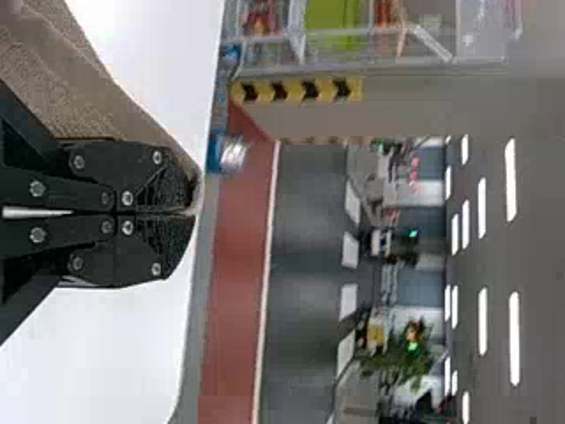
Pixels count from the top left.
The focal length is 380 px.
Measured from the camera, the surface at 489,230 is seven hundred twenty-two centimetres away.
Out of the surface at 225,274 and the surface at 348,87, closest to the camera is the surface at 348,87.
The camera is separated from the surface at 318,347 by four hundred eighty centimetres.
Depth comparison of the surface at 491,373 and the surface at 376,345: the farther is the surface at 376,345.
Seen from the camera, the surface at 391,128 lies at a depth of two hundred fifty-nine centimetres.
